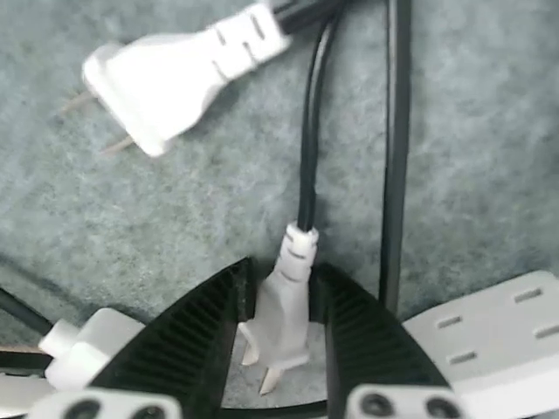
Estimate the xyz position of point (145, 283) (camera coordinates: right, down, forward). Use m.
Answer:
(-0.045, 0.023, 0.126)

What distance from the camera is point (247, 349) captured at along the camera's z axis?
0.462ft

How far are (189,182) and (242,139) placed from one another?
0.020m

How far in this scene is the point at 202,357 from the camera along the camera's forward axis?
91mm

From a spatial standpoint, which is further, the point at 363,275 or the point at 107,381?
the point at 363,275

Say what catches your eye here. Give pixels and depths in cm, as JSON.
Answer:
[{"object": "larger white plug", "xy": [175, 78], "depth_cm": 8.2}, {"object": "small white two-prong plug", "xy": [283, 306], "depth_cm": 11.7}, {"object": "white outlet strip", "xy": [489, 336], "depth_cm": 10.4}]

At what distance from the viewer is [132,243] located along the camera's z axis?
0.118 metres

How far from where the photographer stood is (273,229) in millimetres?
110

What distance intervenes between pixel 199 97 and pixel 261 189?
30mm

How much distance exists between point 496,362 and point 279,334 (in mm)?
59

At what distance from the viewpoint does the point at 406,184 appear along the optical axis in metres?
0.099

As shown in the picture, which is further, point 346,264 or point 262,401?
point 262,401

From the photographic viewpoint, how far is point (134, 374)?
83mm

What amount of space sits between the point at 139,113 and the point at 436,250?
3.27 inches

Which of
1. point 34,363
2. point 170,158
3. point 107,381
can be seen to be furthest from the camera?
point 34,363

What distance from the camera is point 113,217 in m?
0.114

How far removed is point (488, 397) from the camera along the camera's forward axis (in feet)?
0.318

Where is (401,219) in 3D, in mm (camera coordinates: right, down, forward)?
(29, 2, 98)
